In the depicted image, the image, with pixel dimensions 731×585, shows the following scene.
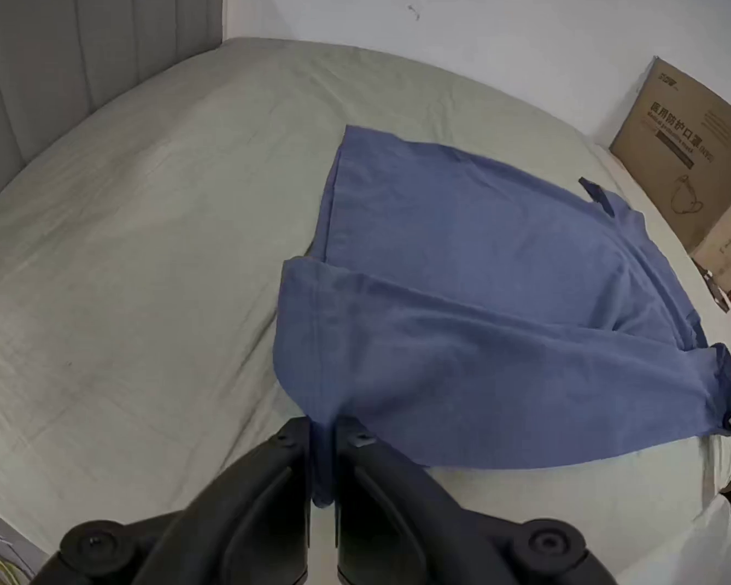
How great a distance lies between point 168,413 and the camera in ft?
0.45

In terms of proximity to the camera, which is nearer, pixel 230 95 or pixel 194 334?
pixel 194 334

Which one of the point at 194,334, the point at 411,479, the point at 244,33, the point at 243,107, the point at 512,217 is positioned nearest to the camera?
the point at 411,479

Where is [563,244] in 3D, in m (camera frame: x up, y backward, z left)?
(0.055, -0.319, -0.234)

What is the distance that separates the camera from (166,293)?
176 millimetres

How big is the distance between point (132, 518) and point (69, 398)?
81 millimetres

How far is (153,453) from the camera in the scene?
0.395 ft

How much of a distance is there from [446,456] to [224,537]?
0.14 m

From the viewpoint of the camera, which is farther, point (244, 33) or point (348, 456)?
point (244, 33)

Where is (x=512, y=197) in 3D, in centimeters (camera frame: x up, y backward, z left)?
(11.4, -34.8, -18.3)

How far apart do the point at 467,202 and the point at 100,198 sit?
370 millimetres

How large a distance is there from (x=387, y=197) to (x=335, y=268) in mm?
118

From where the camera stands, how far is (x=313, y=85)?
45.7cm

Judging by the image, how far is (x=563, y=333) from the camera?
0.22 m

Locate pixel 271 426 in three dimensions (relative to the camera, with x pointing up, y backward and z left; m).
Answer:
(-0.071, -0.149, 0.048)

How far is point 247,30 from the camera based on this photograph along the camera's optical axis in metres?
0.71

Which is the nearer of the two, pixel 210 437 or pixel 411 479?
pixel 411 479

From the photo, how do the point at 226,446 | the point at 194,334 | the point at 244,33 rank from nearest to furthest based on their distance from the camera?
the point at 226,446
the point at 194,334
the point at 244,33

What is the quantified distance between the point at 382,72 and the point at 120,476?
0.80 meters

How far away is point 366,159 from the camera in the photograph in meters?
0.32

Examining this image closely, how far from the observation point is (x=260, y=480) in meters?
0.07

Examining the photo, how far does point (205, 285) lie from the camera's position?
188 millimetres

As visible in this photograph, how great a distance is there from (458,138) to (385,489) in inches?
19.07
